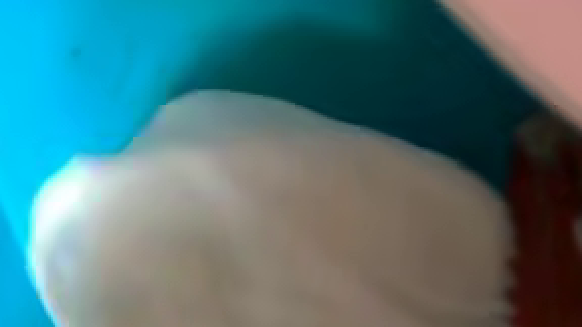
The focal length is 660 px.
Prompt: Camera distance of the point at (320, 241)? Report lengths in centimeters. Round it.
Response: The camera is 8 centimeters from the point at (320, 241).

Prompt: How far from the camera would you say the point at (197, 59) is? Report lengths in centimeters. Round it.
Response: The camera is 8 centimeters from the point at (197, 59).

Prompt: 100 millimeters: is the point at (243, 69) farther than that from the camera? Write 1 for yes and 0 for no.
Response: 0

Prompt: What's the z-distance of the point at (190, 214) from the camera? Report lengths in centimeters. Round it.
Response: I'd say 8 centimeters.

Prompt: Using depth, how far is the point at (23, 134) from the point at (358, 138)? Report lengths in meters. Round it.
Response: Somewhere around 0.05 meters.

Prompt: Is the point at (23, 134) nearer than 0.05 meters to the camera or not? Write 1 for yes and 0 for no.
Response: 0

